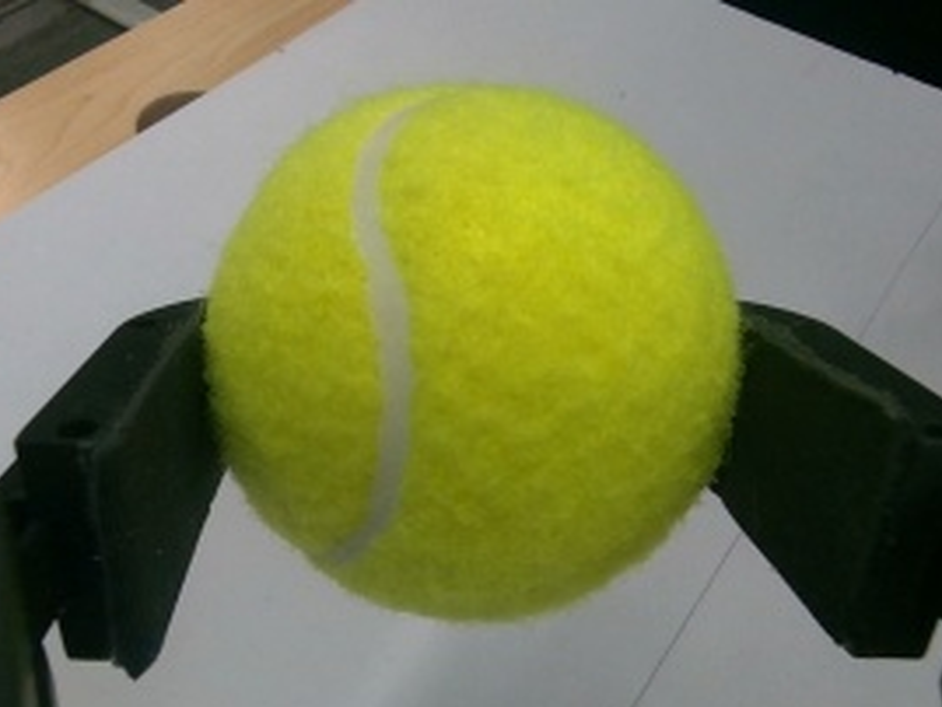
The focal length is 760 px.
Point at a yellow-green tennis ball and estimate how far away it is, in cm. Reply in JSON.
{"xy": [471, 313], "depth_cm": 8.0}
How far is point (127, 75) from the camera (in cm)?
40.6
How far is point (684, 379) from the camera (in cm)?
8.8
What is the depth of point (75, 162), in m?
0.365
